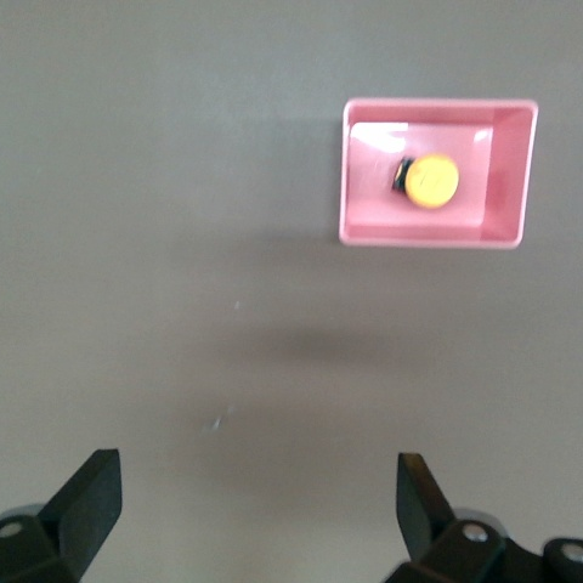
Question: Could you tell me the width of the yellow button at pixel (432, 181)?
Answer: 39 mm

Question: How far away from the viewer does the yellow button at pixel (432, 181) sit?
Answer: 349 mm

